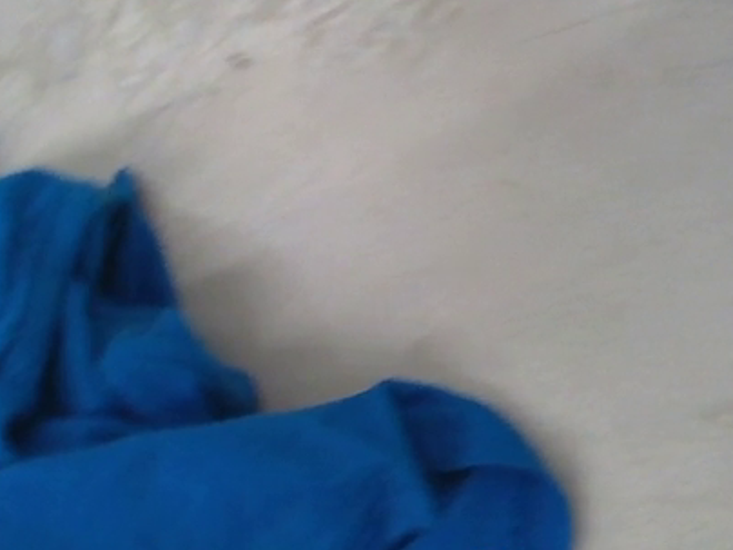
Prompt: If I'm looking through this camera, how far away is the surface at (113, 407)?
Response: It's about 18.8 centimeters away.

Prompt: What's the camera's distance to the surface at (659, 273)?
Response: Close to 18.8 centimeters.

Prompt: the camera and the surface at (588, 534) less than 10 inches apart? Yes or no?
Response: yes

